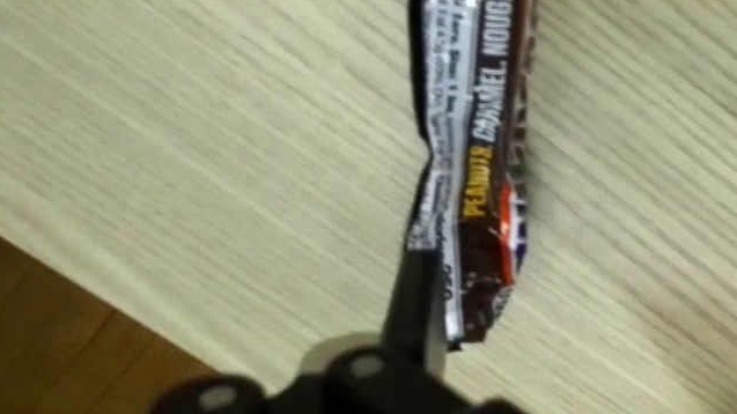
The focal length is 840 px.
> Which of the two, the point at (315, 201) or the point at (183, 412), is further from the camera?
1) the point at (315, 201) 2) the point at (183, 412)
1) the point at (315, 201)
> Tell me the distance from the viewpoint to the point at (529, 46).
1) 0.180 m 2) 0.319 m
1) 0.180 m
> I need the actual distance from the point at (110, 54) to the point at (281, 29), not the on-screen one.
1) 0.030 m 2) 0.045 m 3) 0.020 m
2) 0.045 m
